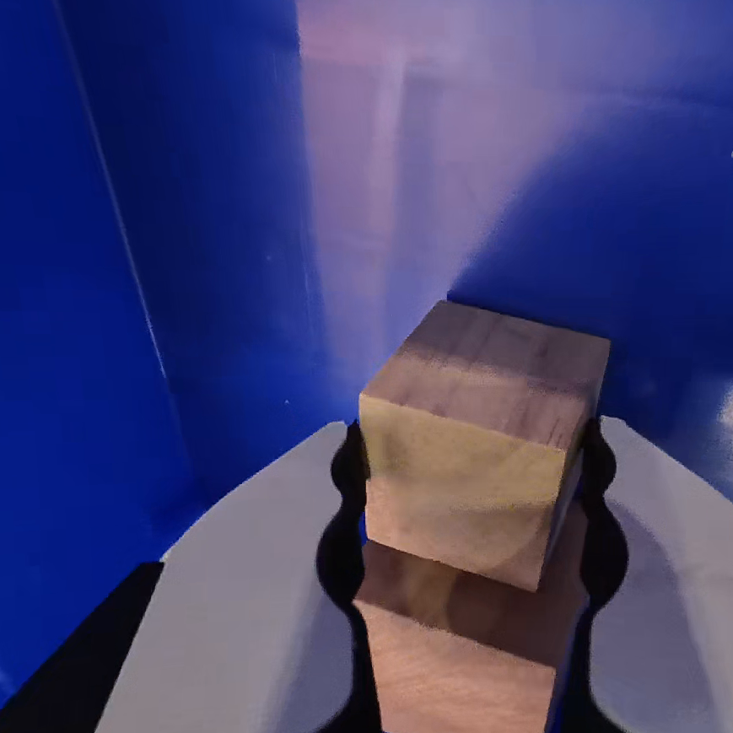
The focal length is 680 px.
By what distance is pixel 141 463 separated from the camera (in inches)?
8.42

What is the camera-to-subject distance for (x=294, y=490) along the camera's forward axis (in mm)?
106

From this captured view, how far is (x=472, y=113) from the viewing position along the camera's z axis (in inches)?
5.22

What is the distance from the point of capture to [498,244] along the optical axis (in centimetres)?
14.2

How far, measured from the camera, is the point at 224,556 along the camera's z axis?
0.305 feet

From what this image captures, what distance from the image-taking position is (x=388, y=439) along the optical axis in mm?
126

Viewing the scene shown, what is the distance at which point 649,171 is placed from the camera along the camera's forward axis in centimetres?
12.1
